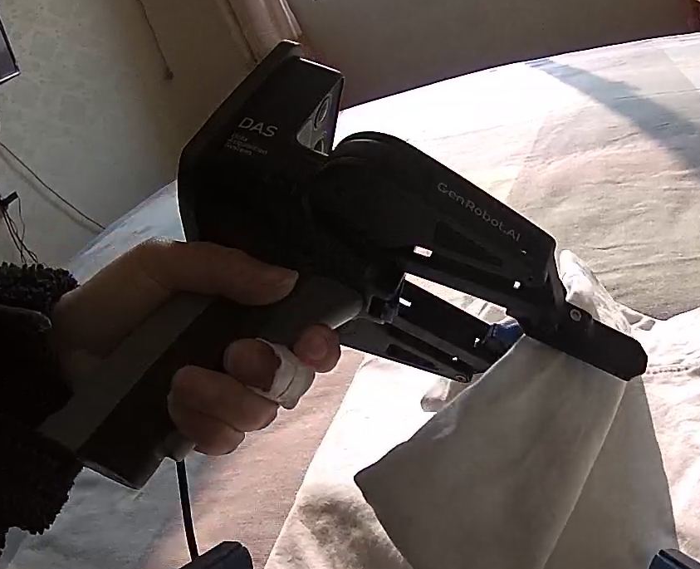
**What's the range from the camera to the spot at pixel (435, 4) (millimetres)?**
Seen from the camera, the spot at pixel (435, 4) lies at a depth of 2392 millimetres.

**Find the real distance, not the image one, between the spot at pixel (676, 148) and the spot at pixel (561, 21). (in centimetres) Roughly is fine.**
The direct distance between the spot at pixel (676, 148) and the spot at pixel (561, 21) works out to 189 centimetres.

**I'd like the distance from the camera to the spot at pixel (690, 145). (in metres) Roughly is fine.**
The distance from the camera to the spot at pixel (690, 145) is 0.59 metres.

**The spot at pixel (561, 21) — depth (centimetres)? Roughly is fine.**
Relative to the camera, the spot at pixel (561, 21) sits at a depth of 219 centimetres.

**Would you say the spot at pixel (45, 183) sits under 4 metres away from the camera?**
Yes.

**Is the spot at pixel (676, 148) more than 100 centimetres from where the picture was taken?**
No.

